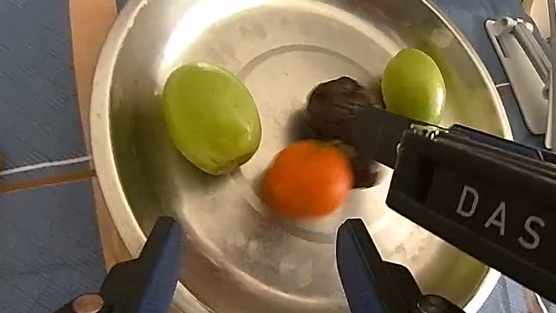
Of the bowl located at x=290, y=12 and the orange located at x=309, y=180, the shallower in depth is the orange.
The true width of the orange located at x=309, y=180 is 1.6in.
